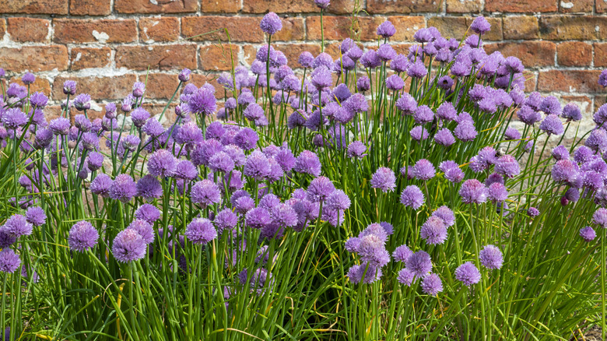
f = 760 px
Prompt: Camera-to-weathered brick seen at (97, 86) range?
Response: 7.1 feet

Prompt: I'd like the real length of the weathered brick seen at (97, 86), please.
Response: 0.7 feet

